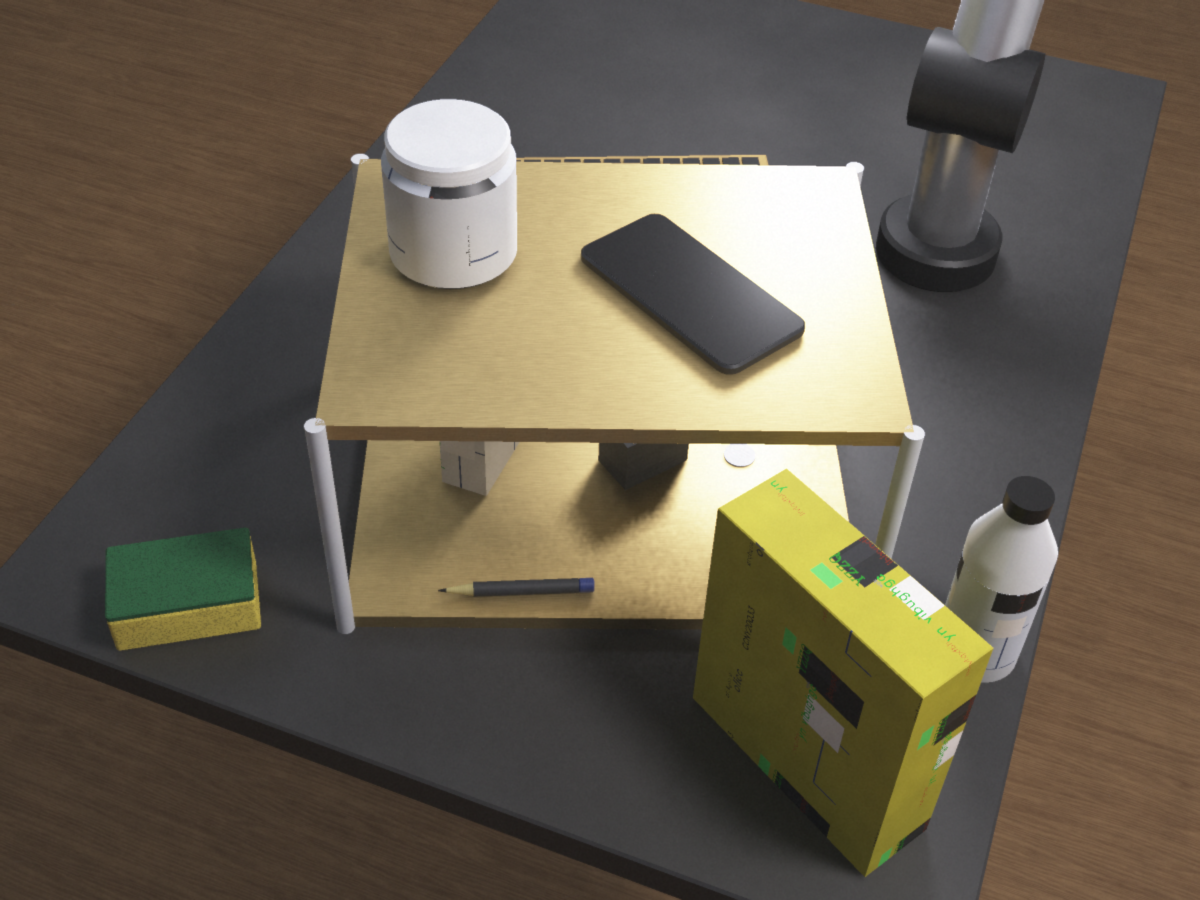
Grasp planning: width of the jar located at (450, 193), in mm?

About 84 millimetres.

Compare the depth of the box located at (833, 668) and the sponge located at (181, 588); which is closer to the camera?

the box

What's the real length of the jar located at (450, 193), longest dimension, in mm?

close to 123 millimetres

